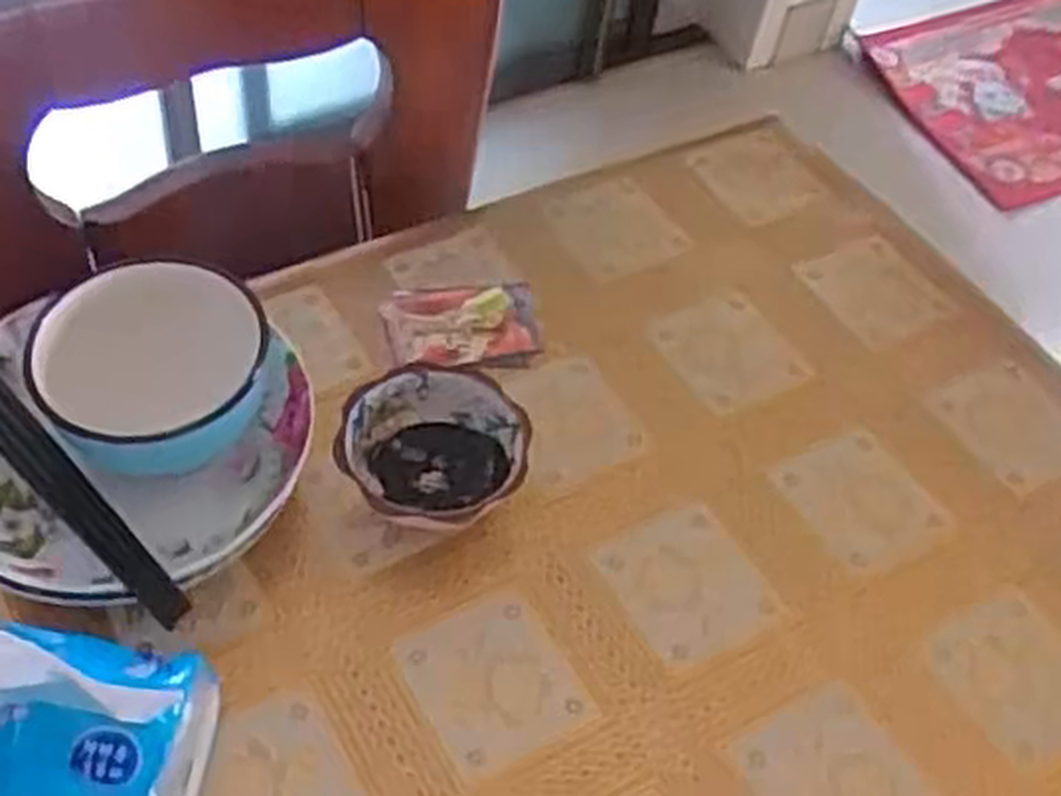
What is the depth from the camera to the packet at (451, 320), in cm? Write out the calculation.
Edges: (384, 331), (537, 323)
Physical size across the line of sight: about 9.5 cm
Size in the image = sqrt((537 - 384)^2 + (331 - 323)^2) = 153 px
Focal length: about 1160 px
Distance = focal length * physical size / size in the image = 1160 * 9.5 / 153 = 72.0 cm
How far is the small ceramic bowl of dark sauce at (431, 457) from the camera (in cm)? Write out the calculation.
Edges: (330, 447), (530, 447)
Physical size across the line of sight: about 11.0 cm
Size in the image = 530 - 330 = 200 px
Distance = focal length * physical size / size in the image = 1160 * 11.0 / 200 = 63.8 cm
